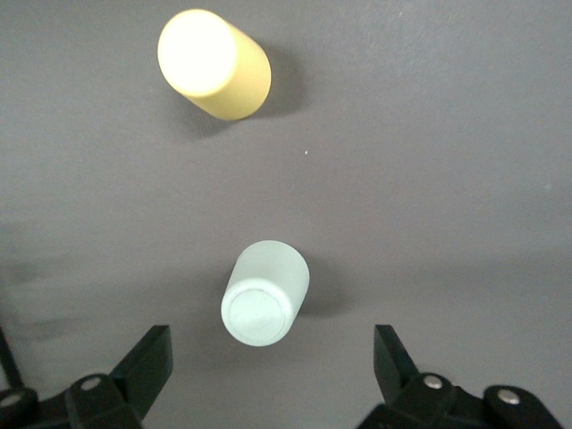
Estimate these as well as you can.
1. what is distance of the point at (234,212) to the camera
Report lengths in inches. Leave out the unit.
13.2
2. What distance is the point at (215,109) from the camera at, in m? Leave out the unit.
0.279
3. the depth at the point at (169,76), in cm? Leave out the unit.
24.0
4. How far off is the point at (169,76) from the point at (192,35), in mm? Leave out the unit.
32
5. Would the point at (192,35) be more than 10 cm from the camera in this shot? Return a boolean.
True
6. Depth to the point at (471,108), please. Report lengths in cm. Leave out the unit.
30.3
